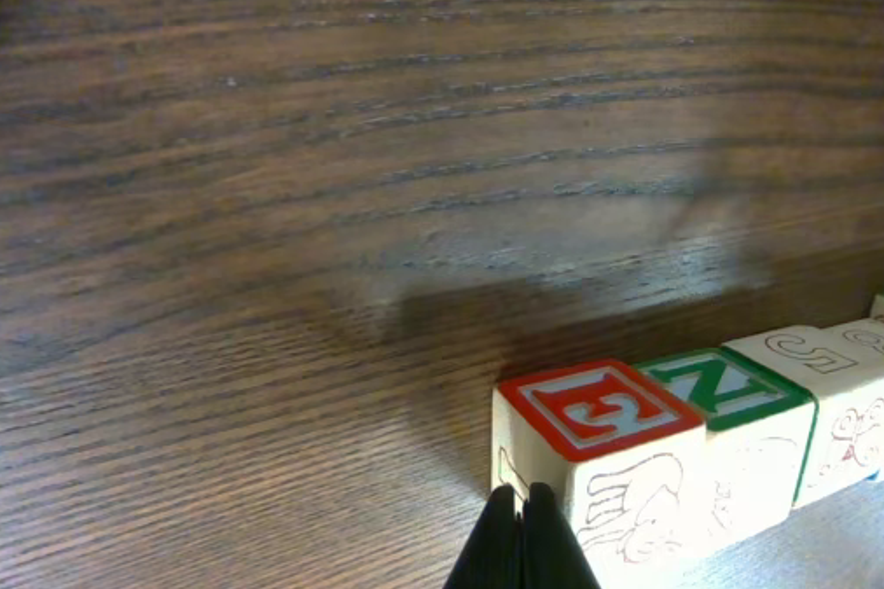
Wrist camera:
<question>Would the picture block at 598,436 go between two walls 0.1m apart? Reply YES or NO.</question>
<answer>YES</answer>
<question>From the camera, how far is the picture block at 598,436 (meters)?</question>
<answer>The depth is 0.097m.</answer>
